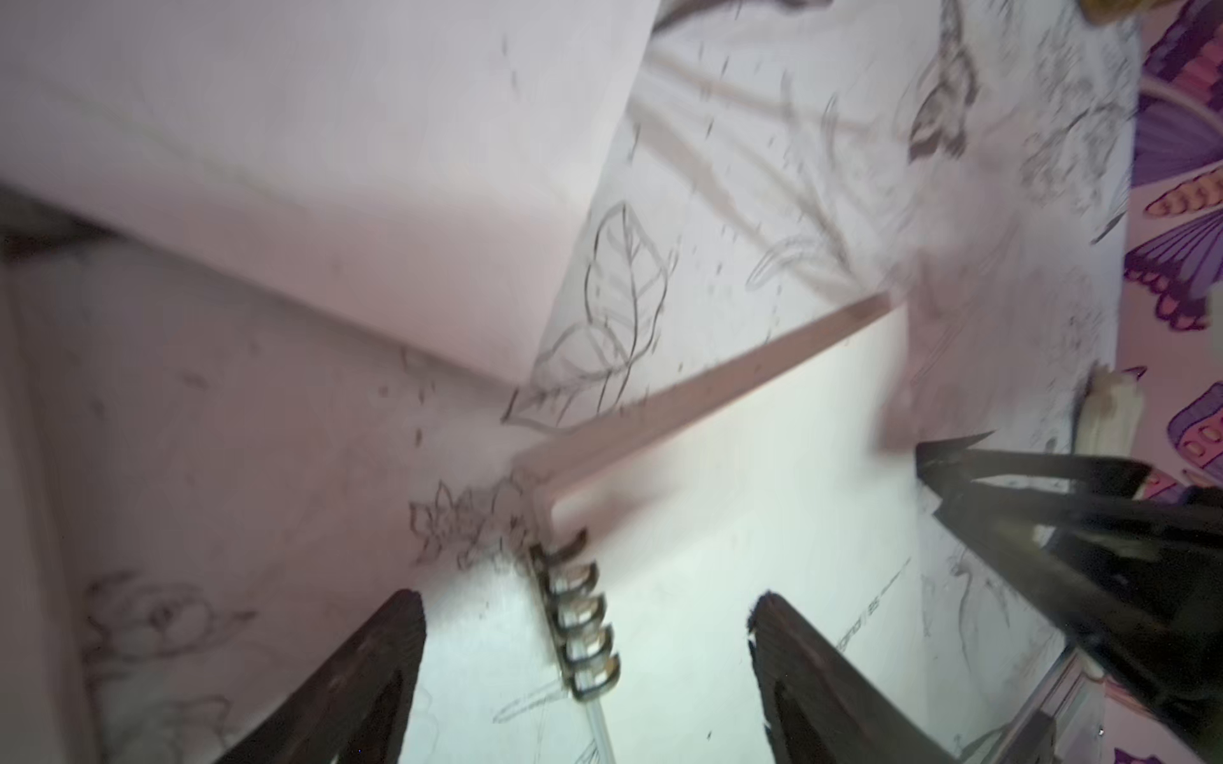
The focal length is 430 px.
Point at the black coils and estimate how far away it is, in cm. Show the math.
Position in the image: (581, 628)
Edge pixels: (559, 547), (599, 697)
Size in pixels = sqrt((599 - 559)^2 + (697 - 547)^2) = 155 px
Physical size ≈ 4.6 cm
Distance = focal length * physical size / size in pixels = 430 * 4.6 / 155 = 12.8 cm
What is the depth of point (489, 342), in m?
0.099
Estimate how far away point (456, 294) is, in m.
0.094
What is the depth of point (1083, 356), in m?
0.362
